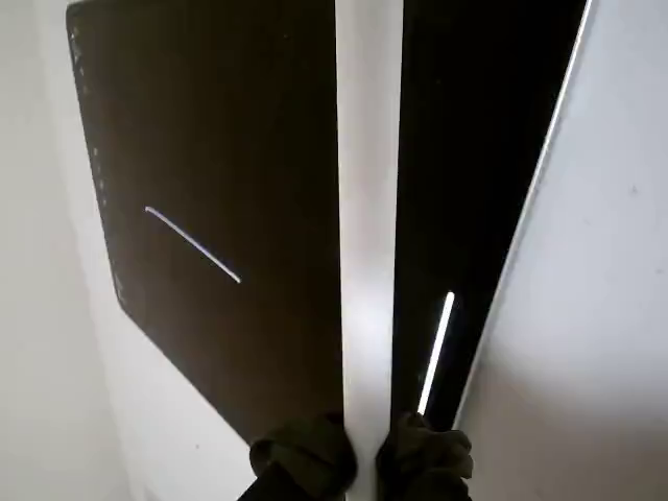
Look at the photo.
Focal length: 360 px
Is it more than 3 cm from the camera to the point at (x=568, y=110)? yes
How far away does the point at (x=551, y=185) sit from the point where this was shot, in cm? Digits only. 6.0
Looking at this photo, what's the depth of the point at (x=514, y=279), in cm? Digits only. 6.9
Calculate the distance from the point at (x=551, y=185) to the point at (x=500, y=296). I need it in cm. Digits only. 2.3
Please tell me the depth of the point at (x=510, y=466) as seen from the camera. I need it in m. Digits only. 0.081
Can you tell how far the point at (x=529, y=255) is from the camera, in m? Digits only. 0.066
